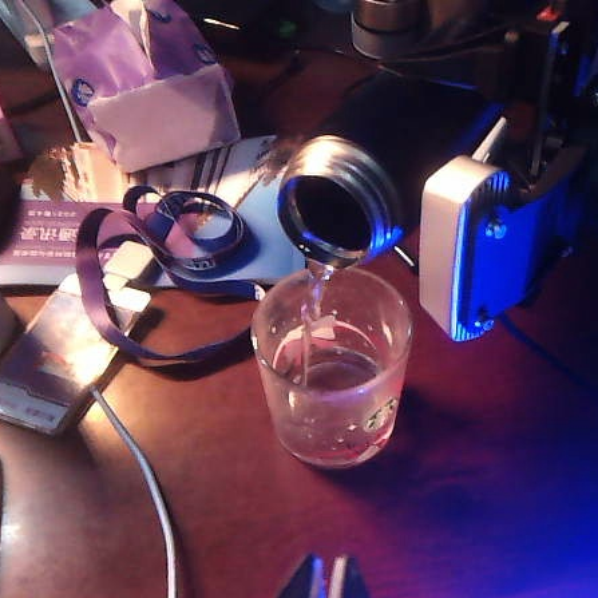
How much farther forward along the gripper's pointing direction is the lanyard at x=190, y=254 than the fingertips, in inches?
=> 12.6 inches
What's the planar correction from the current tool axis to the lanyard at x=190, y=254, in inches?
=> 5.1 inches to the left; 3.2 inches down
